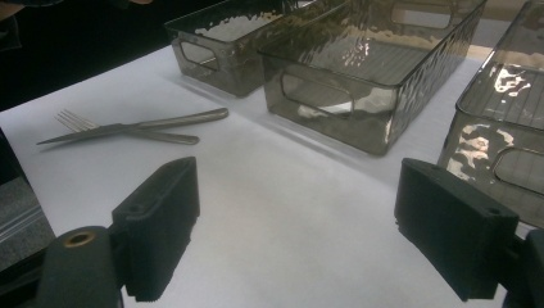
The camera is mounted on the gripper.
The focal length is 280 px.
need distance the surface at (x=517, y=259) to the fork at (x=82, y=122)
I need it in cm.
44.0
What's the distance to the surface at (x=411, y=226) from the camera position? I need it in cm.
9.1
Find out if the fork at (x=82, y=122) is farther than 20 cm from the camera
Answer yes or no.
Yes
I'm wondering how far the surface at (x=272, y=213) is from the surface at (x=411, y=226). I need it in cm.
15.0
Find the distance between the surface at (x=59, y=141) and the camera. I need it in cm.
34.5
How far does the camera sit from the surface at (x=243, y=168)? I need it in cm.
27.4
